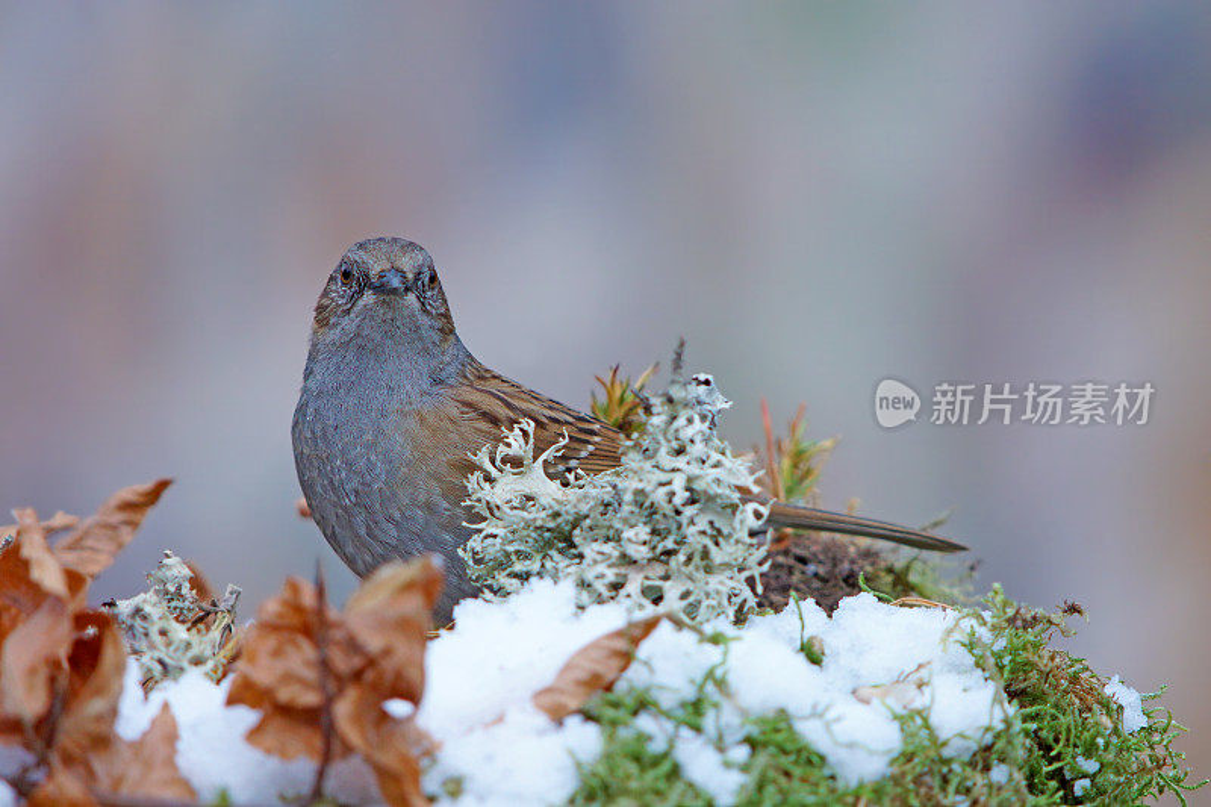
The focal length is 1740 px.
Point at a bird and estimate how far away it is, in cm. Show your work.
Position in the image: (436, 424)
Endpoints: (305, 379), (963, 547)
Size in the image = √((963 - 305)² + (547 - 379)²) = 679 px
True size ≈ 13.8 cm
Depth = focal length × true size / size in the image = 1740 × 13.8 / 679 = 35.4 cm
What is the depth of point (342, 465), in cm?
34.5
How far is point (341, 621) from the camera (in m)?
0.220
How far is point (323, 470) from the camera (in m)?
0.348
